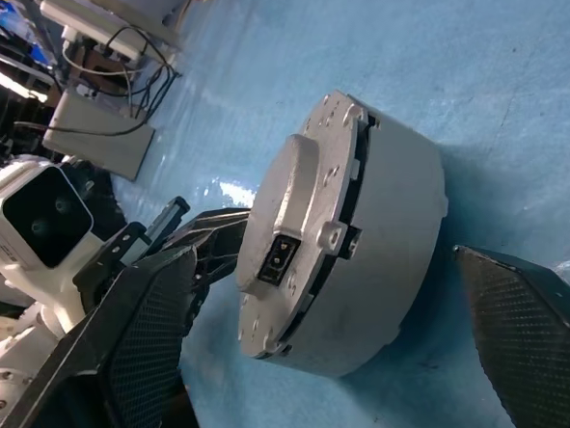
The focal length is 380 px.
Answer this for the image: the point at (200, 401) closer to the camera than the point at (305, 260)? Reply YES or NO.
Answer: NO
Which is more close to camera, the housing at (363, 244) or the point at (119, 0)?
Answer: housing at (363, 244)
The point at (445, 25) — depth in metres? Number only.
Answer: 0.166
Guess how far the point at (365, 166) is from the lens. (in metres) Number only.
Answer: 0.097
Please estimate how far the point at (200, 401) lies from the housing at (363, 244). (in metres) Number only.
Answer: 0.185
